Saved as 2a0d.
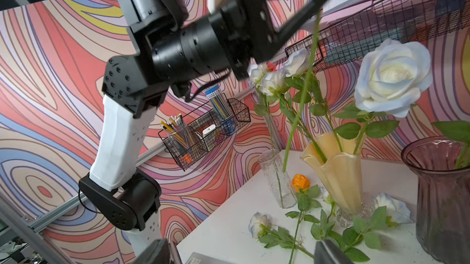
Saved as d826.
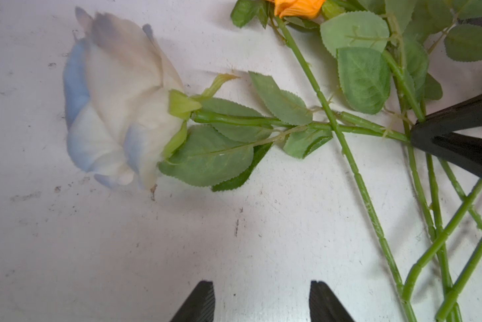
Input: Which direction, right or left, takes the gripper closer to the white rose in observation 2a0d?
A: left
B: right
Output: B
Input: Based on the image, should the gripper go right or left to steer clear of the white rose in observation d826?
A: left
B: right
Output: B
